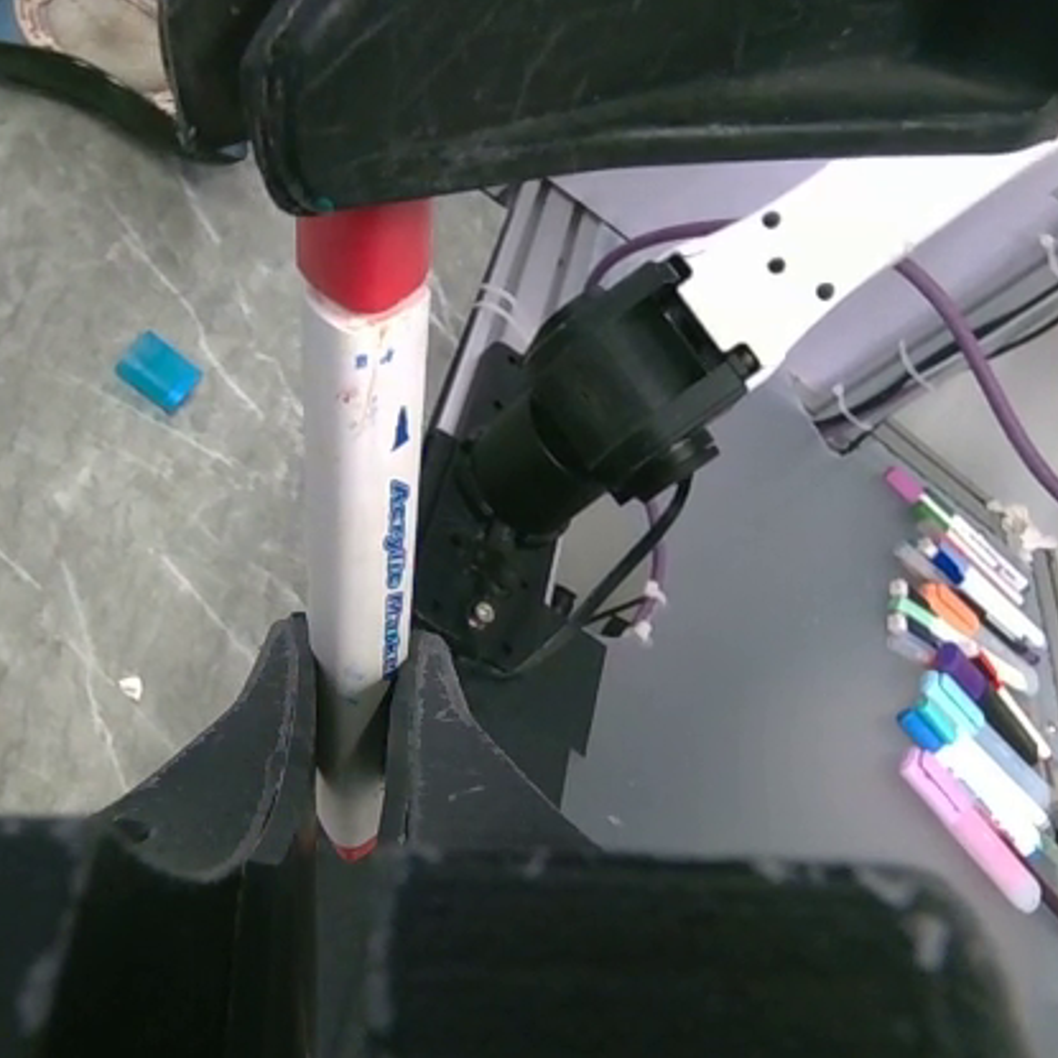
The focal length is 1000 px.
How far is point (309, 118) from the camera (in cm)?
6.9
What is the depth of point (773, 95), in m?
0.089
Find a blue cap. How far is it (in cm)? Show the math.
Location: (154, 368)
Edge pixels: (128, 349), (187, 393)
Size in pixels = √((187 − 128)² + (393 − 349)²) = 74 px
Actual size ≈ 3.1 cm
Distance = focal length × actual size ÷ size in pixels = 1000 × 3.1 ÷ 74 = 41.9 cm
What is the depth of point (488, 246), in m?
0.630
